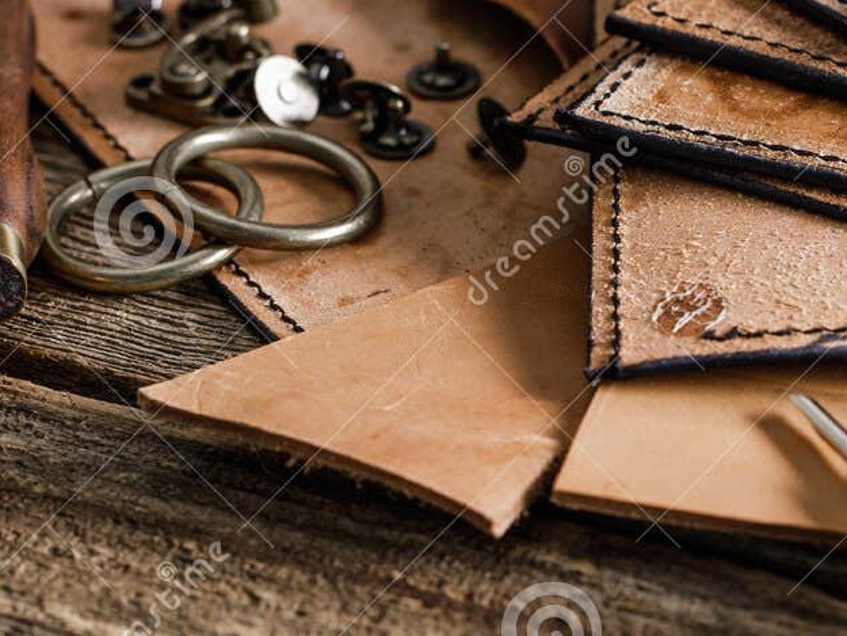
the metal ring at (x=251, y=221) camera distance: 22 in.
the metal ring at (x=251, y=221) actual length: 2 in.
